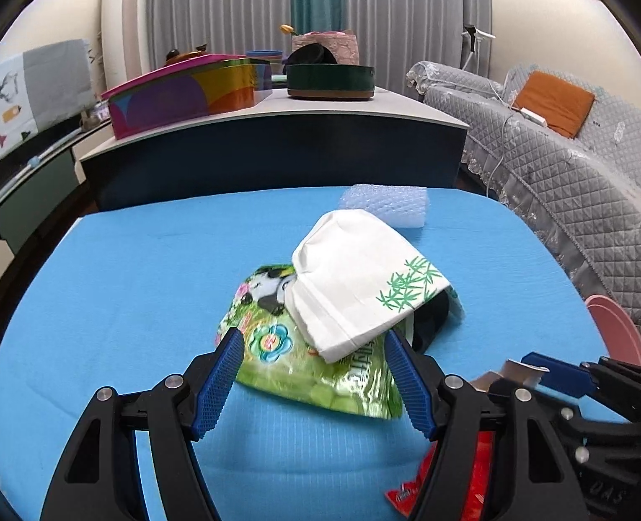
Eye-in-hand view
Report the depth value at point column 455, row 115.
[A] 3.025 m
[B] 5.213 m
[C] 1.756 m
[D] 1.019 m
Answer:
D
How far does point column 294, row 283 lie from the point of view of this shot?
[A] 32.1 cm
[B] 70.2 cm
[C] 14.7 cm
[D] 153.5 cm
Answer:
C
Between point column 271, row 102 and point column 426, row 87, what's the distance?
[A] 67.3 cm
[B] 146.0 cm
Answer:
B
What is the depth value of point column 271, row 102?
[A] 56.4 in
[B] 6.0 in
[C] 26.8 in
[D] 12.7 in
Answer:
D
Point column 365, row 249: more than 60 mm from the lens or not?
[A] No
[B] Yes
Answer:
B
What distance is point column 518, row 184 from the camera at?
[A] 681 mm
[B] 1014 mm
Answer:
A
